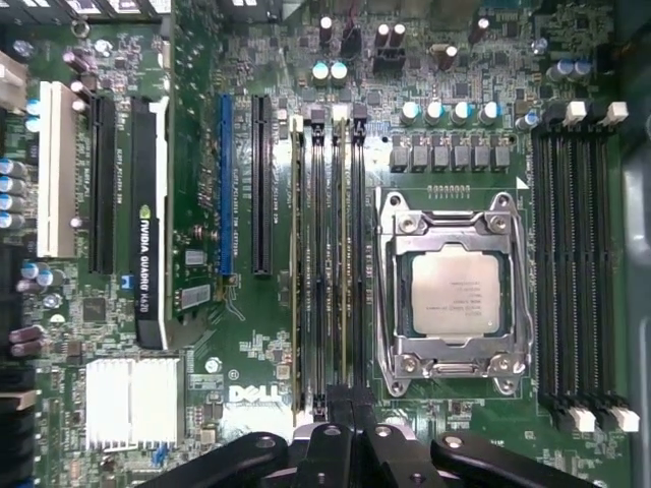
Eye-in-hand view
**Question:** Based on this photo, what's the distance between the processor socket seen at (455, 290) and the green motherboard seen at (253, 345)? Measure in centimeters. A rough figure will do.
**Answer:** 10

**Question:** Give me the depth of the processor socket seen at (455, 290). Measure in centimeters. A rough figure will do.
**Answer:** 20

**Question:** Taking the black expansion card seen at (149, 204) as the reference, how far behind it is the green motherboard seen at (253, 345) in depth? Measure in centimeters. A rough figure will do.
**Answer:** 7

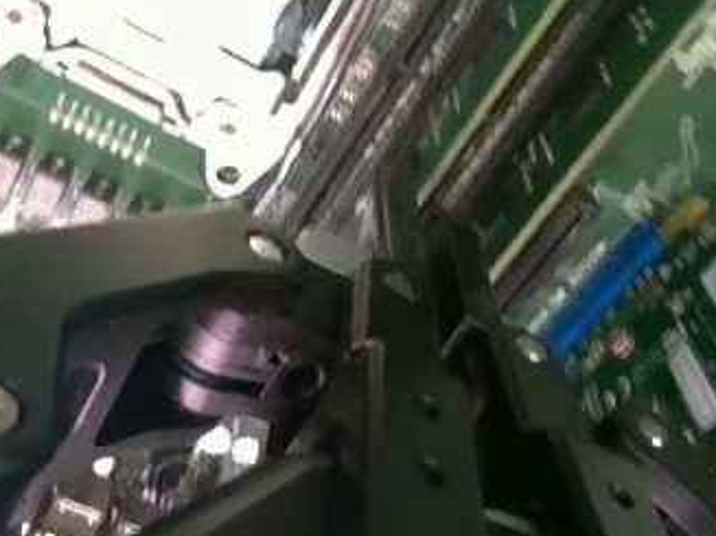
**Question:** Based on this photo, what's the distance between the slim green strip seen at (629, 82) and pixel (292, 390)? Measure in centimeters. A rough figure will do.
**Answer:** 8

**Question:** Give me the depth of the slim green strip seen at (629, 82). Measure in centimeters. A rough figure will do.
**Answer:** 15

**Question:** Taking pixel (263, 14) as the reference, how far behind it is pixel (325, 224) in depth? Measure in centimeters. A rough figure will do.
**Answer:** 3

